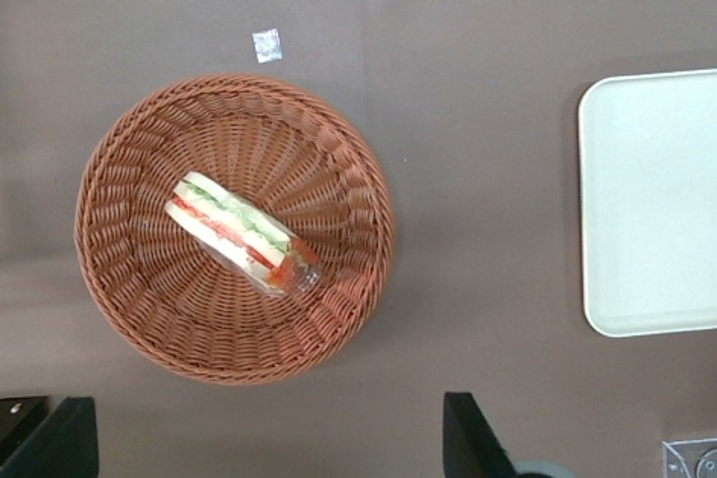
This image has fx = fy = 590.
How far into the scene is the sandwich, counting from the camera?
497 mm.
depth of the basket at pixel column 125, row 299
571 mm.
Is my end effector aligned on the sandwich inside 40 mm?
No.
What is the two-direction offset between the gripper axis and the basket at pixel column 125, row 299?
165 mm to the left, 123 mm down.
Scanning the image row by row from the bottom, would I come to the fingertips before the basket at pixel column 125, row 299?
Yes.
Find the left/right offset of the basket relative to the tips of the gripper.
165 mm to the left.
